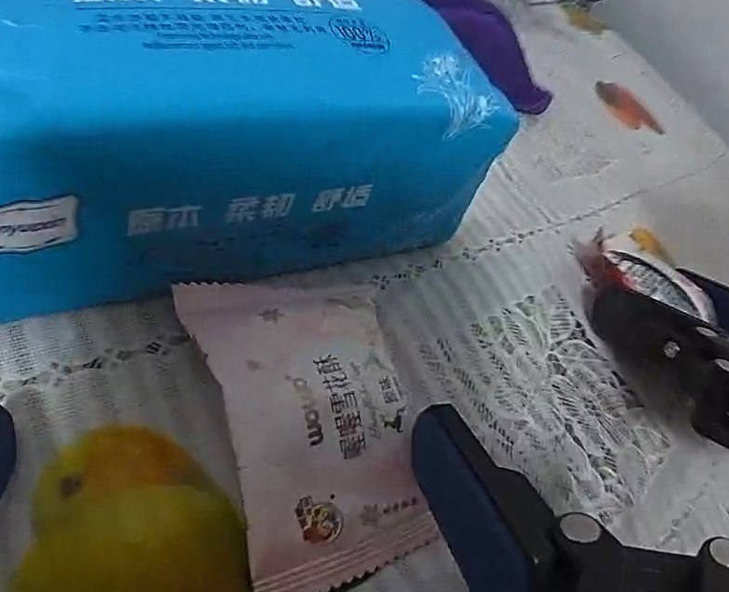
Out of the point at 550,398 and the point at 25,63, closest to the camera is the point at 25,63.
The point at 236,105 is at a depth of 10.7cm.
The depth at the point at 557,232 is 22.8cm.
The point at 280,7 lies at roughly 13.0cm from the camera.
